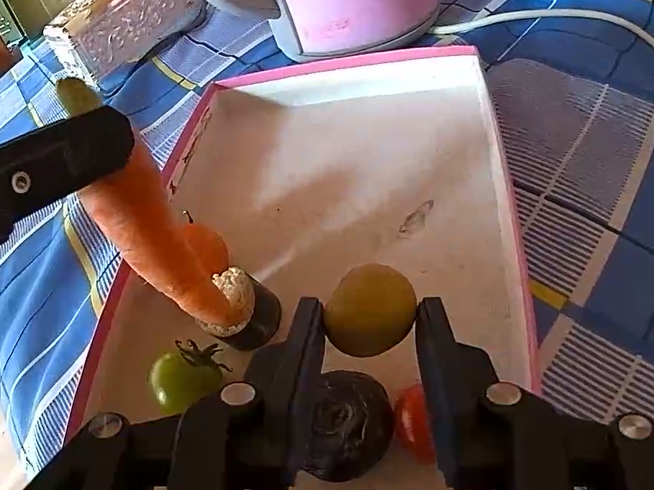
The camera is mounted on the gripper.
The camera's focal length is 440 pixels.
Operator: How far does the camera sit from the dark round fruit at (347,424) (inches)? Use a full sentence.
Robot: The dark round fruit at (347,424) has a depth from the camera of 5.4 in.
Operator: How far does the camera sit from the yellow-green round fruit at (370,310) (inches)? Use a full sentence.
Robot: The yellow-green round fruit at (370,310) has a depth from the camera of 4.3 in.
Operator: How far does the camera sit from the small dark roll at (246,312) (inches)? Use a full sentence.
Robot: The small dark roll at (246,312) has a depth from the camera of 6.8 in.
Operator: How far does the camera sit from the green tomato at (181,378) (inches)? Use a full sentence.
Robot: The green tomato at (181,378) has a depth from the camera of 6.0 in.
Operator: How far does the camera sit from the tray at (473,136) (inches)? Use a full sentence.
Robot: The tray at (473,136) has a depth from the camera of 9.6 in.
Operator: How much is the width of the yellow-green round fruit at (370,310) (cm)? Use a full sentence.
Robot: A gripper closing on the yellow-green round fruit at (370,310) needs an opening of about 2.2 cm.
